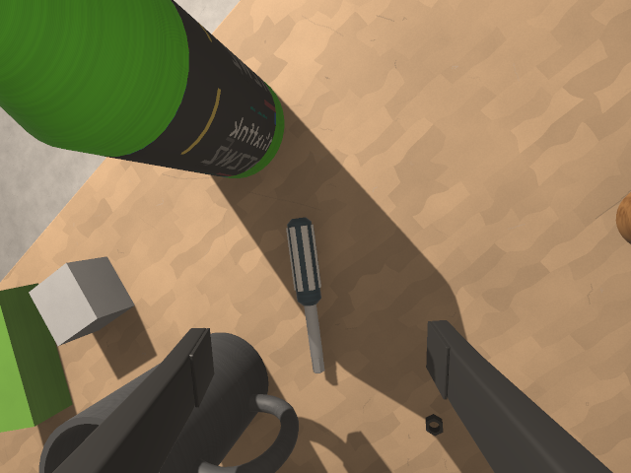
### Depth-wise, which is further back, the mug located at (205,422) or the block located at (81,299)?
The block

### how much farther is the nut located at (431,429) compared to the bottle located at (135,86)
Roughly 10.5 centimetres

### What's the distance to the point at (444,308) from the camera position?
Roughly 21.4 centimetres

